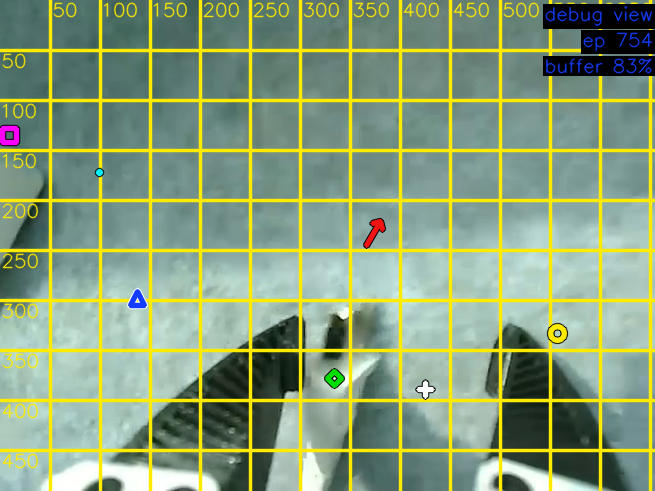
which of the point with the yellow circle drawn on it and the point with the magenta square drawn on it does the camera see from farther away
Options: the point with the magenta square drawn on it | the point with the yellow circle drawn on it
the point with the magenta square drawn on it
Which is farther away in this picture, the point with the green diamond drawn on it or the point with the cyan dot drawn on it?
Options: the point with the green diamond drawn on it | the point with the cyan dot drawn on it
the point with the cyan dot drawn on it
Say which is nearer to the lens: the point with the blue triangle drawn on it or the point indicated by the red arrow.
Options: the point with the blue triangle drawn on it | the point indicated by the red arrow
the point indicated by the red arrow
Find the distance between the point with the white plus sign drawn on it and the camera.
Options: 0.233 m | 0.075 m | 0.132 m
0.132 m
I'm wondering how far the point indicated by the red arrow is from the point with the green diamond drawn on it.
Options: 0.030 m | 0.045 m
0.045 m
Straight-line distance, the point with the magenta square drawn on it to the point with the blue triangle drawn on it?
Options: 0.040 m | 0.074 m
0.074 m
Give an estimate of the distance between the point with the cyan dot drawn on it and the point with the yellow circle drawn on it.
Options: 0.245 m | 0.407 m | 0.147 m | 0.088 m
0.147 m
